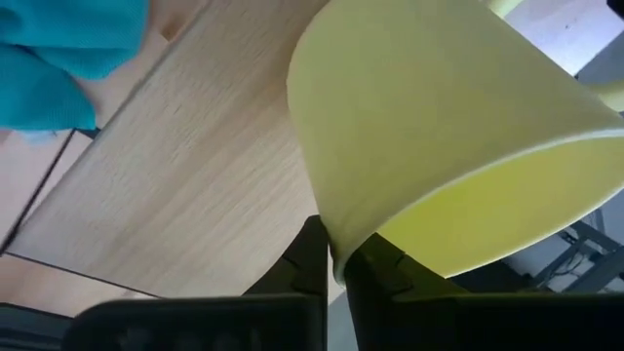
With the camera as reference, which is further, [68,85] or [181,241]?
[68,85]

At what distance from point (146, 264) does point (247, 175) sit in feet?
0.244

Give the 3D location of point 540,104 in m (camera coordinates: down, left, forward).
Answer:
(-0.017, -0.058, 0.078)

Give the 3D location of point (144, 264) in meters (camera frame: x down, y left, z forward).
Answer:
(0.049, 0.090, 0.171)

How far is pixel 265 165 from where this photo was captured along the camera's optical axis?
168 mm

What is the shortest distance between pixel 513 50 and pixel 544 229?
74 millimetres

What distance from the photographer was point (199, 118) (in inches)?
5.60

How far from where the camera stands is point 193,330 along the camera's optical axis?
0.115 feet

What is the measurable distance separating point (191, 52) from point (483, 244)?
0.147m

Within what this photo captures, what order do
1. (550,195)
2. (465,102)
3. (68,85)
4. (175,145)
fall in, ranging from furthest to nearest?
1. (68,85)
2. (175,145)
3. (550,195)
4. (465,102)

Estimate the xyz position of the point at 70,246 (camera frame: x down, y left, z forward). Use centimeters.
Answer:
(3.4, 11.4, 15.0)

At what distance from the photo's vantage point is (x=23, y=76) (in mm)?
207

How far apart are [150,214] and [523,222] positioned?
169mm

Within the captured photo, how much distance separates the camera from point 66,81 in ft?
0.744

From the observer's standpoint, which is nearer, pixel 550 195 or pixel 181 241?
pixel 550 195

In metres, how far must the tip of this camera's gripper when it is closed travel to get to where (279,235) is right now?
0.096

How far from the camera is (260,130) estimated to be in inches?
6.19

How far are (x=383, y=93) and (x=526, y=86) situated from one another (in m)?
0.037

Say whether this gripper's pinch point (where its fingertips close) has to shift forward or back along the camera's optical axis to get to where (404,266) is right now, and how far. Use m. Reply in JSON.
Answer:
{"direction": "back", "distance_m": 0.039}

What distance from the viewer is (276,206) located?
18.5 cm

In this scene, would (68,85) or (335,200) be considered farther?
(68,85)

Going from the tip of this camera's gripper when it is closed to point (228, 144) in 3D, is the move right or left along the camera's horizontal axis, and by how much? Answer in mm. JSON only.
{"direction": "left", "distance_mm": 50}

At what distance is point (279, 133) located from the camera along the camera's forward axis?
0.531 ft

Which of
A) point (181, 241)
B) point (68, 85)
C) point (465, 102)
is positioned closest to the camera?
point (465, 102)

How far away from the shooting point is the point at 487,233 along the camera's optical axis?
0.450 ft

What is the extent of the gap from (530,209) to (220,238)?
0.499 feet

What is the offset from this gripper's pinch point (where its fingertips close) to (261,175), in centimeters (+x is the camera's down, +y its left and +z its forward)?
(-1.8, 3.6, 6.1)
